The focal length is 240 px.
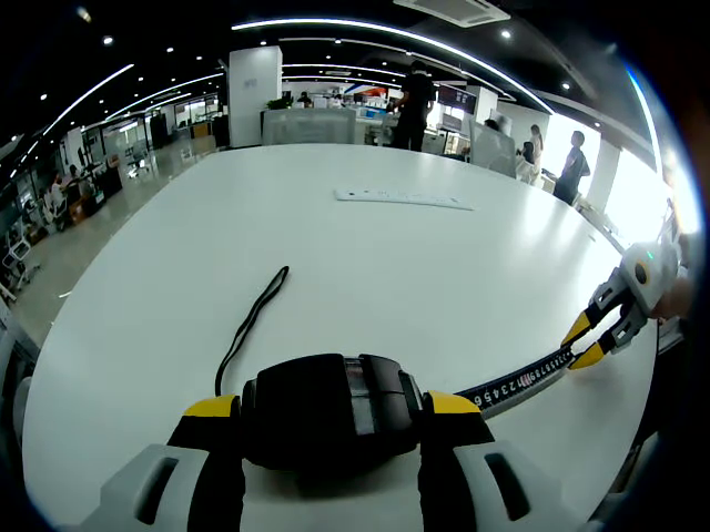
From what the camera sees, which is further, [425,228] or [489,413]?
[425,228]

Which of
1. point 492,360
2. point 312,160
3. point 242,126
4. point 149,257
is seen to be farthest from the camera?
point 242,126

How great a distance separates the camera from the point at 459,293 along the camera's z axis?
9.24 inches

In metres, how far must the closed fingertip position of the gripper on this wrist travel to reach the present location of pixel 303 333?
0.084

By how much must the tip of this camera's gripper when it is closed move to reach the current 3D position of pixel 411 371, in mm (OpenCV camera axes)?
(50, 12, 52)

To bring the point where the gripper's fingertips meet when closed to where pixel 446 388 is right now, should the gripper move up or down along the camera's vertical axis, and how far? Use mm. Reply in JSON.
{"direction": "down", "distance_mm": 25}

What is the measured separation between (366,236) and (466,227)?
18.6cm

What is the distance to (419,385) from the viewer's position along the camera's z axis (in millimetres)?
159

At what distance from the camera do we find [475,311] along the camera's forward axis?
215 millimetres

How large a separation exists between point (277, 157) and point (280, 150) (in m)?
0.124

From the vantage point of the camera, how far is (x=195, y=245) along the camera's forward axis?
0.273 metres

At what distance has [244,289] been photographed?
0.221 meters

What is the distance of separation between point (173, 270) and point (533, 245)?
58.6cm

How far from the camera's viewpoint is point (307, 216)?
0.333 m

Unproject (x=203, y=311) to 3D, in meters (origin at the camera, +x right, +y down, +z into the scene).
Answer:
(-0.132, 0.030, 0.196)

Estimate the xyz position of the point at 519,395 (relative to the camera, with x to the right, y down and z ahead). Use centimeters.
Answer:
(14.6, 9.4, 13.6)

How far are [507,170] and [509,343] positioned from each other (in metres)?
1.511

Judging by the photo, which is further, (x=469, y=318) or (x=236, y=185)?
(x=236, y=185)

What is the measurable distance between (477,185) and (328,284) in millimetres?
603

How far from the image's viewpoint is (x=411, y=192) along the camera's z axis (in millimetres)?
439

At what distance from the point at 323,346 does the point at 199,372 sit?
0.105m

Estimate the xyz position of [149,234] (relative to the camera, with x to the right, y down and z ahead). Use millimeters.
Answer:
(-325, -78, 293)

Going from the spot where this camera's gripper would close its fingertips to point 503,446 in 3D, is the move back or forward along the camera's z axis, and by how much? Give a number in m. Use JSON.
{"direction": "back", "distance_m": 0.065}

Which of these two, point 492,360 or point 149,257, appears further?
point 149,257

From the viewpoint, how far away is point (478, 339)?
0.623 feet

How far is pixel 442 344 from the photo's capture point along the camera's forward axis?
0.613 feet

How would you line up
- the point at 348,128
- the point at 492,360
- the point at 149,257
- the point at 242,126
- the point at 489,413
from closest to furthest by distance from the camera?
the point at 489,413 < the point at 492,360 < the point at 149,257 < the point at 348,128 < the point at 242,126
